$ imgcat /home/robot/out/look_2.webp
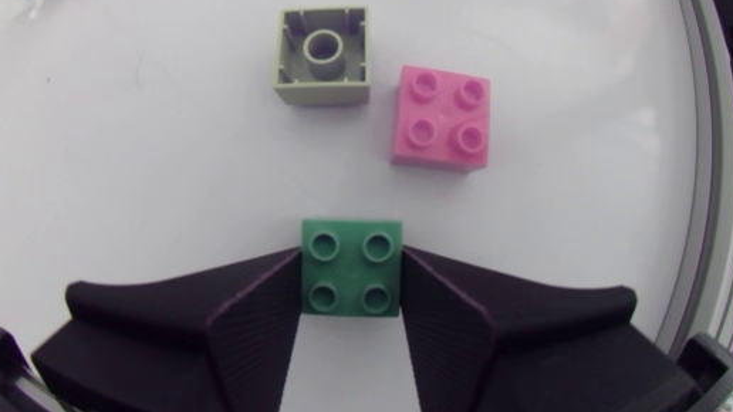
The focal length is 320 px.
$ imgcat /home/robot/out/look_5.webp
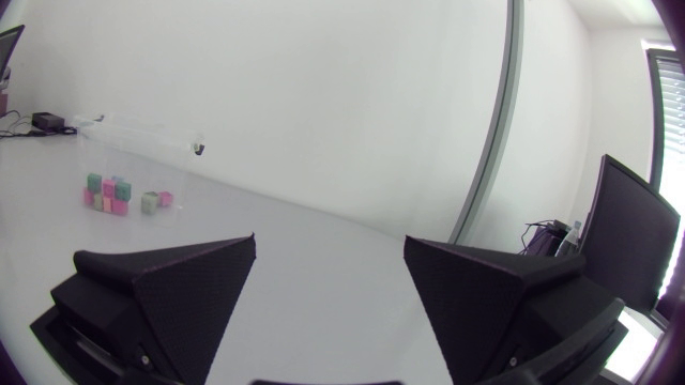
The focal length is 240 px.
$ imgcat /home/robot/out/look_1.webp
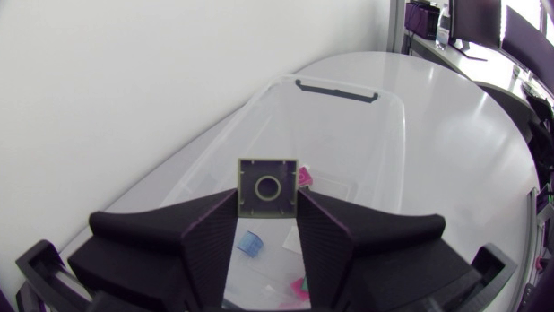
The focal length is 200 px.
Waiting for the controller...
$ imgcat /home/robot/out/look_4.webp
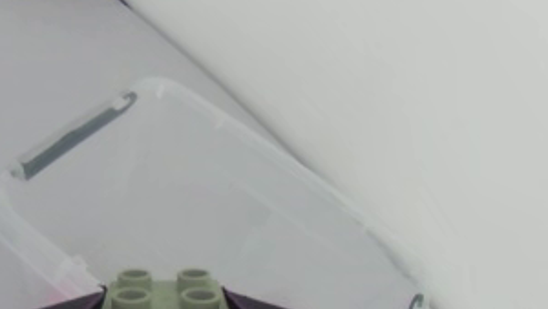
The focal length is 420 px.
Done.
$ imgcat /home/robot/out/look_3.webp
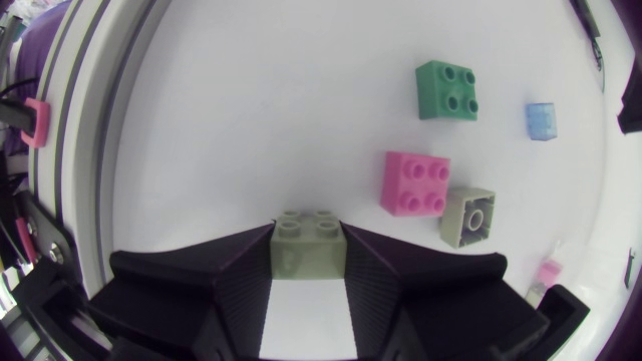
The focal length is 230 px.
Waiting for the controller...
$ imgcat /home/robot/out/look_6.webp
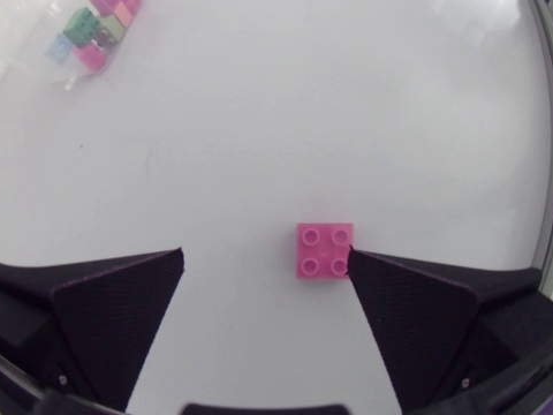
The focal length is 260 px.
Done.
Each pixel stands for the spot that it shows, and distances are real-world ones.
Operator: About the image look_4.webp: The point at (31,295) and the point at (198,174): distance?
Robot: 0.189 m
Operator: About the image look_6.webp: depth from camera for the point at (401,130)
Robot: 0.160 m
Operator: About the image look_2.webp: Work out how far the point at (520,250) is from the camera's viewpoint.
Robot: 0.118 m
